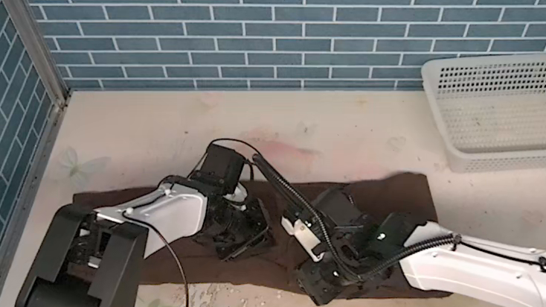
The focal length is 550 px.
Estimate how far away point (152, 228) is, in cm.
53.3
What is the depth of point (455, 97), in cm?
120.6
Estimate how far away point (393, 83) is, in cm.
127.0
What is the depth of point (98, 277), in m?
0.51
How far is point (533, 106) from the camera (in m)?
1.21
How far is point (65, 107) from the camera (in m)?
1.23
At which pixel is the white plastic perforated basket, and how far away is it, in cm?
(500, 112), 120.0 cm
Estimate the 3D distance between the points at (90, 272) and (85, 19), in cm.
51.4
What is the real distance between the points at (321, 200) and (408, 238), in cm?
12.4
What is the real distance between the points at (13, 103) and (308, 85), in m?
0.62
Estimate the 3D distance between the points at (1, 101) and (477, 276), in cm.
92.1
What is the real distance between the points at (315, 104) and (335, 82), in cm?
8.0
